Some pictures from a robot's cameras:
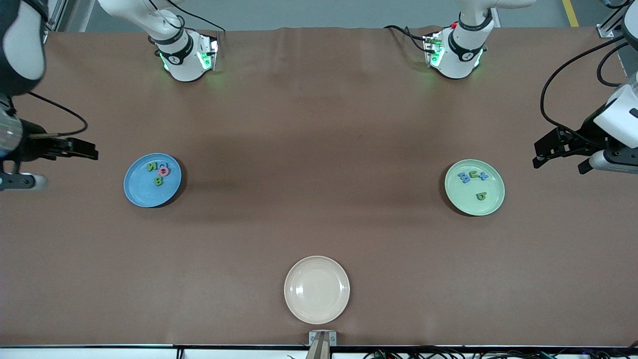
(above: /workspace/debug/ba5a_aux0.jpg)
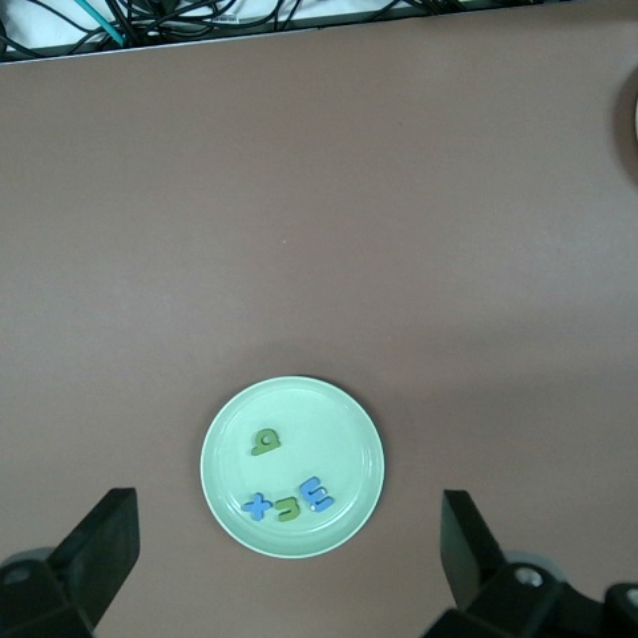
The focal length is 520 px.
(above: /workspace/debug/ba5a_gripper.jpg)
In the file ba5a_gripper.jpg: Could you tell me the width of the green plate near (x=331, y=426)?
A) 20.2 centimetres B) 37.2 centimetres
A
